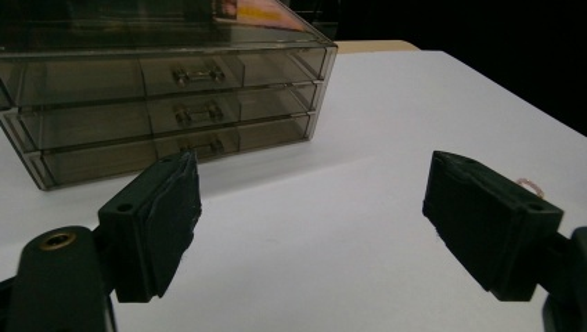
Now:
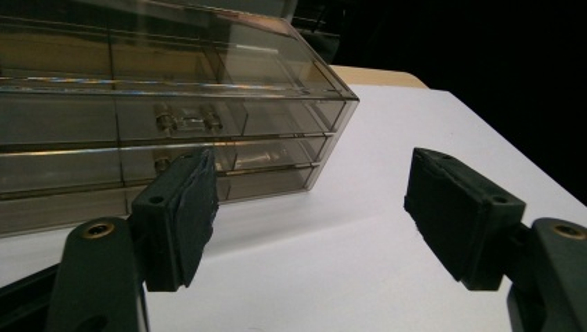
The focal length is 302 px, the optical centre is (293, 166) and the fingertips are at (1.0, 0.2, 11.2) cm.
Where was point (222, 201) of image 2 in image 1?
[235, 152]
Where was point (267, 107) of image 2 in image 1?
[259, 58]
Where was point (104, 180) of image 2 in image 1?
[137, 133]
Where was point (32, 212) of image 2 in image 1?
[85, 164]
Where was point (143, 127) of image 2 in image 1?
[161, 82]
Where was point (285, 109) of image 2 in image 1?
[275, 60]
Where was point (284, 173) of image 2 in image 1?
[284, 123]
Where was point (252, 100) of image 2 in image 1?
[245, 52]
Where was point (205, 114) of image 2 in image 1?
[210, 67]
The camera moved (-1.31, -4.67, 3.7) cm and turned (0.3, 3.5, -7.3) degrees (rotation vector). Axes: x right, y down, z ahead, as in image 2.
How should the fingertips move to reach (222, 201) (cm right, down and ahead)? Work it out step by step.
Match in image 1: (235, 152)
Lens distortion: small
With the camera's turn undone = (235, 152) rotated by (-0.3, -3.5, 7.3) degrees = (218, 145)
Parallax in y = 145 - 201 = -56 px
Pixels from centre = 145 - 166 = -21 px
Depth = (focal length * move down - pixels from centre * move ahead) / parallax = (302 * (-4.67) - (-21) * 3.7) / (-56) = (-1410.34 - (-77.7)) / (-56) = -1332.64 / (-56) = 23.8 cm
Right of the camera = (x - centre x) * depth / focal length = (222 - 293) * 23.8 / 302 = -5.6 cm
Down from the camera = (y - centre y) * depth / focal length = (201 - 166) * 23.8 / 302 = 2.8 cm
Offset = (right, down, depth) - fingertips = (-5.6, 2.8, 23.8) - (1.0, 0.2, 11.2) = (-6.6, 2.6, 12.6) cm
Between the fingers? no
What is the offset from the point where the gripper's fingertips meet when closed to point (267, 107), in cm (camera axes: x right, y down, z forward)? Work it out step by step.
Match in image 1: (259, 58)
Lens distortion: small
With the camera's turn undone = (259, 58) rotated by (-0.3, -3.5, 7.3) degrees = (254, 54)
Parallax in y = 54 - 107 = -53 px
Pixels from centre = 54 - 166 = -112 px
Depth = (focal length * move down - pixels from centre * move ahead) / parallax = (302 * (-4.67) - (-112) * 3.7) / (-53) = (-1410.34 - (-414.4)) / (-53) = -995.94 / (-53) = 18.8 cm
Right of the camera = (x - centre x) * depth / focal length = (267 - 293) * 18.8 / 302 = -1.6 cm
Down from the camera = (y - centre y) * depth / focal length = (107 - 166) * 18.8 / 302 = -3.7 cm
Offset = (right, down, depth) - fingertips = (-1.6, -3.7, 18.8) - (1.0, 0.2, 11.2) = (-2.6, -3.9, 7.6) cm
Between the fingers? no
